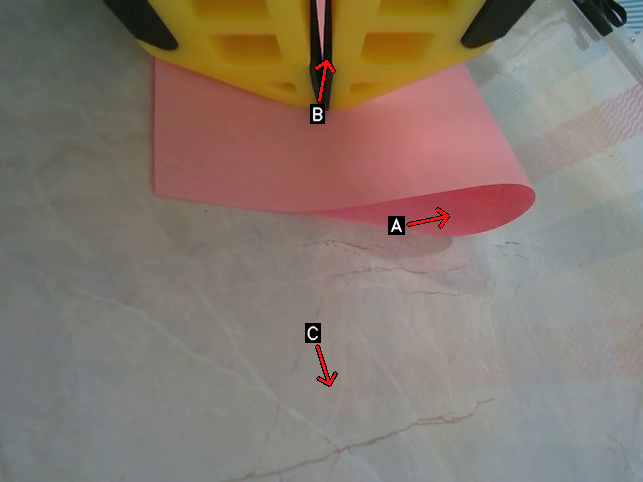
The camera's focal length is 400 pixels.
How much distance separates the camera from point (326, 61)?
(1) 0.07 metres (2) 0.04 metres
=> 1
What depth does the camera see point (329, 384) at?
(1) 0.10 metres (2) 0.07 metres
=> 2
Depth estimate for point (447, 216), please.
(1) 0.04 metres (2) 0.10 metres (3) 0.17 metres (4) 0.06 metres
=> 2
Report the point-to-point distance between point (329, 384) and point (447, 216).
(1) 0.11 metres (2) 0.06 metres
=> 2
